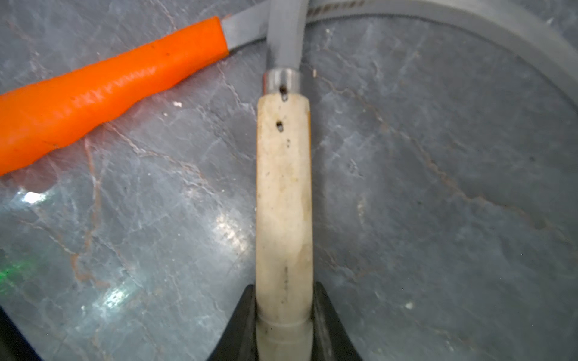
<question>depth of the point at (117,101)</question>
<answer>8.8cm</answer>
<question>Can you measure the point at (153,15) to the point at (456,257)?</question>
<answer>17.5cm</answer>
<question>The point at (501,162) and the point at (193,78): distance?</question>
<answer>14.2cm</answer>
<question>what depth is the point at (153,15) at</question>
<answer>9.6cm</answer>
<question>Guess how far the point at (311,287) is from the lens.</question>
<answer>7.7cm</answer>
